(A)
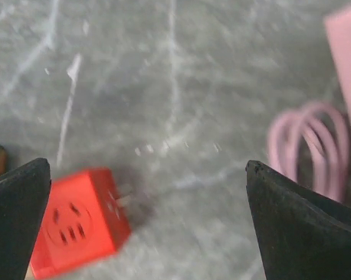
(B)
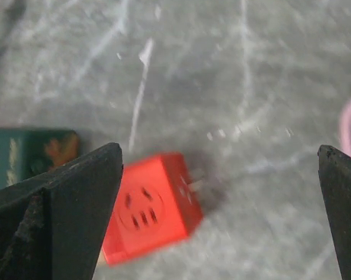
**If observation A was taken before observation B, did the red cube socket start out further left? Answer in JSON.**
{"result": "yes"}

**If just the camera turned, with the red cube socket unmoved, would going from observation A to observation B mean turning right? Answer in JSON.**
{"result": "no"}

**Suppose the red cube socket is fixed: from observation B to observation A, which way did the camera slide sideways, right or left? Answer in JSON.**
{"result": "right"}

